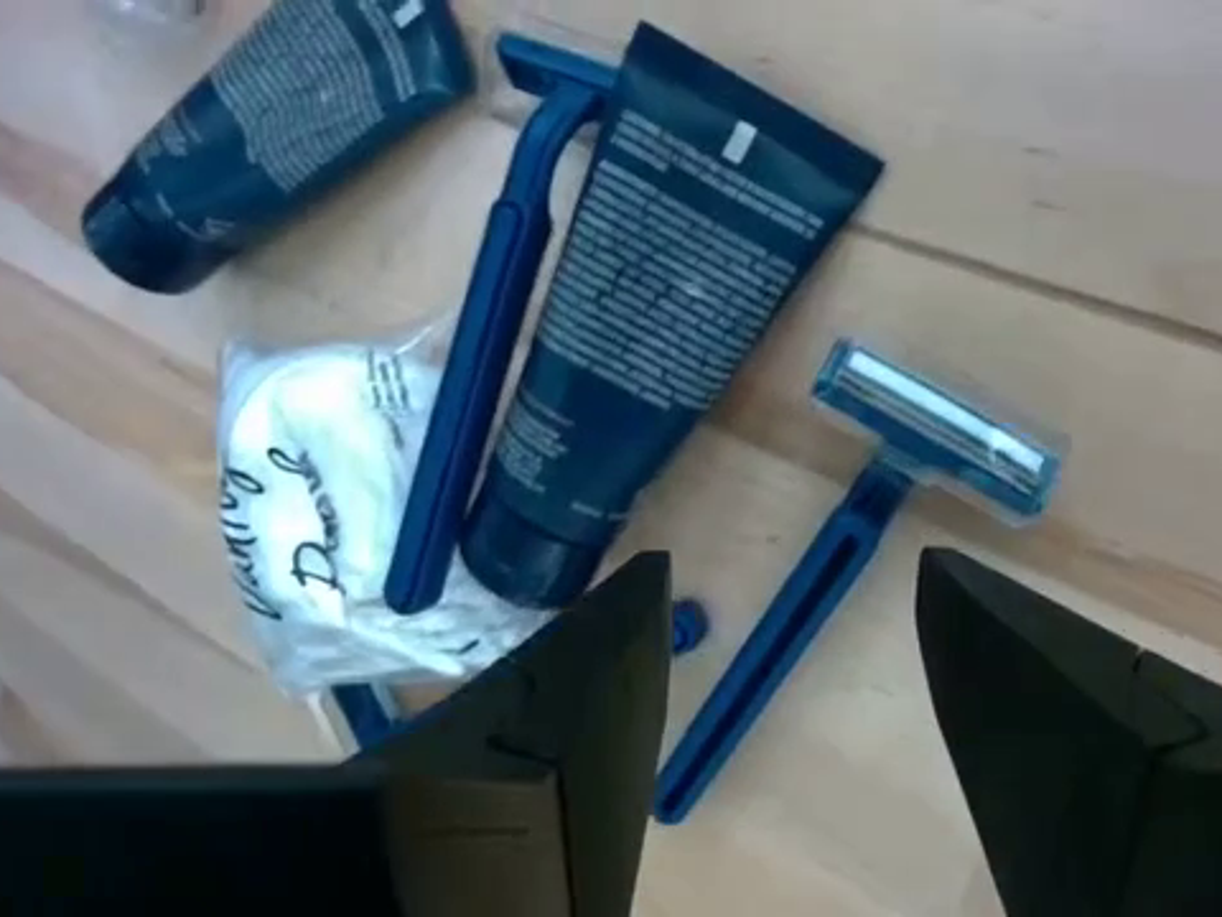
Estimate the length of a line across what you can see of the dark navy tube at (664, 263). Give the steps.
True span ~ 10.1 cm
Endpoints: (481, 580), (763, 93)
Span in the image = sqrt((763 - 481)**2 + (580 - 93)**2) = 563 px
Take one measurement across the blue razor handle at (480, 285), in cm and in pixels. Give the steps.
True span ~ 9.4 cm
Endpoints: (402, 516), (560, 50)
Span in the image = sqrt((560 - 402)**2 + (516 - 50)**2) = 492 px
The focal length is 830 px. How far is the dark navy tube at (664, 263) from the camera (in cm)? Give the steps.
Distance = focal length * true span / span in the image = 830 * 10.1 / 563 = 14.9 cm
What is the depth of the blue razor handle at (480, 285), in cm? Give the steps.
Distance = focal length * true span / span in the image = 830 * 9.4 / 492 = 15.9 cm
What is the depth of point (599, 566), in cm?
16.3
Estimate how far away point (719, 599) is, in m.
0.171
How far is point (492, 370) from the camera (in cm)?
15.7
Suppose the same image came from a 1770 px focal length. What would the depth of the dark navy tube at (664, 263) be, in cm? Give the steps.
Distance = focal length * true span / span in the image = 1770 * 10.1 / 563 = 31.8 cm
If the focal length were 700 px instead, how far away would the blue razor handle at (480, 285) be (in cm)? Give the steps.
Distance = focal length * true span / span in the image = 700 * 9.4 / 492 = 13.4 cm
